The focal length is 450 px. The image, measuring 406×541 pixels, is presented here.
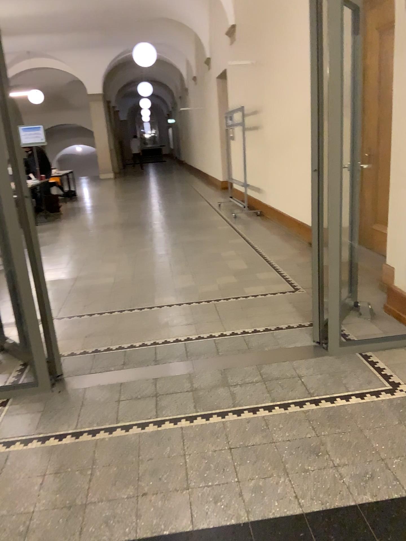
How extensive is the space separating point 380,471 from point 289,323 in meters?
1.48

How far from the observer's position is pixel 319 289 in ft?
8.72

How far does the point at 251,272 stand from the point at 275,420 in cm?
236

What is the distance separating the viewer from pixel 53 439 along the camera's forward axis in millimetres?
2145

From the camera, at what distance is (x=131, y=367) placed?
2.77 m

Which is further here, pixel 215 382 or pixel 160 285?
pixel 160 285

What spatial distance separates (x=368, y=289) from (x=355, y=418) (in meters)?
1.70

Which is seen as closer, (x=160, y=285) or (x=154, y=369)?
(x=154, y=369)

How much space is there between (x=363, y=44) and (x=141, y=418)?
397cm

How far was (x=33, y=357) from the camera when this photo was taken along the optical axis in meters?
2.56

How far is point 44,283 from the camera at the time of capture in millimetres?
2568

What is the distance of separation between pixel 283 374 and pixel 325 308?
0.46 m

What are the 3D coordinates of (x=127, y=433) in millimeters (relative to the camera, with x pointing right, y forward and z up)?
(-358, 2145, -805)

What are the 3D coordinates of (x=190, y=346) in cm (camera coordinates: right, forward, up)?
(-8, 299, -55)

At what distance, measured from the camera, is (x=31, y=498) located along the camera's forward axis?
1.79 m

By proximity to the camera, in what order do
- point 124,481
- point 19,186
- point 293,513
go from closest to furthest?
point 293,513, point 124,481, point 19,186

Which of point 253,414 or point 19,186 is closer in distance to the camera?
point 253,414

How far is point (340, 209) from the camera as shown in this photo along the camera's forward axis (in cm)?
250

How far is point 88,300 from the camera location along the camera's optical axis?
13.3 ft

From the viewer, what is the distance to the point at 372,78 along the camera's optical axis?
4.43m

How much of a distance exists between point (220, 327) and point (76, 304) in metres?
1.43

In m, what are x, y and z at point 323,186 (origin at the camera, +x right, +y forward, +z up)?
(0.67, 2.47, 0.43)

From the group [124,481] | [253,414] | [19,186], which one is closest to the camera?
[124,481]
